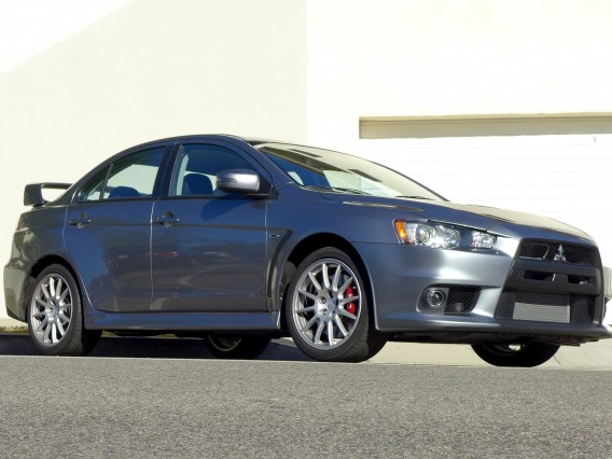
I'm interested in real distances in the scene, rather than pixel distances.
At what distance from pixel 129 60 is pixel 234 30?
1331mm

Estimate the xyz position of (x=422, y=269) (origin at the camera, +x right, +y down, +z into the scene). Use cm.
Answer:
(69, 24, 1092)

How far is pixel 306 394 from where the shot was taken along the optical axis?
28.2ft

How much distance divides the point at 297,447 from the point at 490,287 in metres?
4.41

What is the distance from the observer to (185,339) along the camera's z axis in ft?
50.7

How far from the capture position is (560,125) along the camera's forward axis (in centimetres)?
2127

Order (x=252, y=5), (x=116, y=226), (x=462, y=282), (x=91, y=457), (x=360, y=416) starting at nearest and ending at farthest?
1. (x=91, y=457)
2. (x=360, y=416)
3. (x=462, y=282)
4. (x=116, y=226)
5. (x=252, y=5)

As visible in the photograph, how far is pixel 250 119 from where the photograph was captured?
71.6 feet

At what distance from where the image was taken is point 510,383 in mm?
9451

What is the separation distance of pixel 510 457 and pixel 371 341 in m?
4.73

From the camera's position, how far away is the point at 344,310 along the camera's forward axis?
1123cm

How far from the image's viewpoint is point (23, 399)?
8496mm

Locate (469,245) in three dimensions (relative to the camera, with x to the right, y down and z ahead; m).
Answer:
(0.98, 0.09, 11.03)

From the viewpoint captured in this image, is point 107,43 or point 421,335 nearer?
point 421,335

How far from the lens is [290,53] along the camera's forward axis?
2177 cm

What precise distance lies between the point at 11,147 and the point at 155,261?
9.98 meters

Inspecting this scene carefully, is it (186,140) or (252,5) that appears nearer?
(186,140)

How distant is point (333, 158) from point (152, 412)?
5593mm

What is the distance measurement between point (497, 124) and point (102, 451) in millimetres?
15154

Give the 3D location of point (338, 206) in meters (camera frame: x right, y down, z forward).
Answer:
(0.20, -0.14, 11.48)

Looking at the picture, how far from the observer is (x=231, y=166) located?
1276 cm

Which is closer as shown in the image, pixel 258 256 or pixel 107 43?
pixel 258 256

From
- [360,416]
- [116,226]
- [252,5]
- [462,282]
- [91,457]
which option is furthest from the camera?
[252,5]
